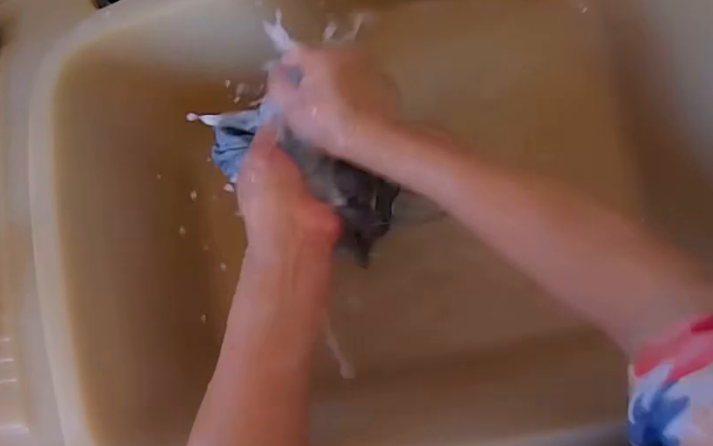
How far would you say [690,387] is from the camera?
18.4 centimetres

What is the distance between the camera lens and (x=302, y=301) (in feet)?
1.082

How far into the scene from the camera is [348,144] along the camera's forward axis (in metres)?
0.354

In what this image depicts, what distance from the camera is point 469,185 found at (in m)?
0.315

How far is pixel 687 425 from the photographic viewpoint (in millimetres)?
181

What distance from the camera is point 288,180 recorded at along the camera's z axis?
35.0 centimetres

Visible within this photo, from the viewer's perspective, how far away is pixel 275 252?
1.086 ft

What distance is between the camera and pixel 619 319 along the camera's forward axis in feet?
0.855
